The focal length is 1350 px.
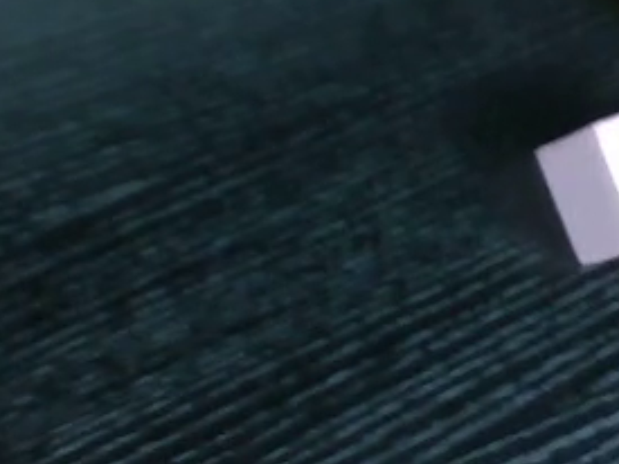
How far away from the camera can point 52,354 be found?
1.124 ft

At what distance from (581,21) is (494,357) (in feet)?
0.347

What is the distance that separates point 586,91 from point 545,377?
3.38 inches

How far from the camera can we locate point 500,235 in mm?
379

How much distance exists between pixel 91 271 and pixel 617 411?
0.151m

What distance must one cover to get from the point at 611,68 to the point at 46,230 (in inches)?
6.77

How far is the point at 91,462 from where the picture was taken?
34.1 cm

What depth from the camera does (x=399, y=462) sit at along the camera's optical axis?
98 millimetres

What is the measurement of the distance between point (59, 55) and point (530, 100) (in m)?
0.134

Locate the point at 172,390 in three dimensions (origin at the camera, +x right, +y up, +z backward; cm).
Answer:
(-3.4, -4.0, -34.9)

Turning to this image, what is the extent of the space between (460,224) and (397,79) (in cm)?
4.4

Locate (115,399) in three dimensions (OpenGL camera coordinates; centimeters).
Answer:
(-4.8, -4.1, -34.5)

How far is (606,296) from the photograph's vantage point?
0.386 meters

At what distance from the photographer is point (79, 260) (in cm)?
34.7

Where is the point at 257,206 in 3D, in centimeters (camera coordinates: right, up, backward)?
(-1.4, 0.7, -36.2)

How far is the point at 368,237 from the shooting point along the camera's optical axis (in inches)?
14.51

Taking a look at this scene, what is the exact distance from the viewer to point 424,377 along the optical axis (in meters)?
0.367

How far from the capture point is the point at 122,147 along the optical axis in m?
0.355
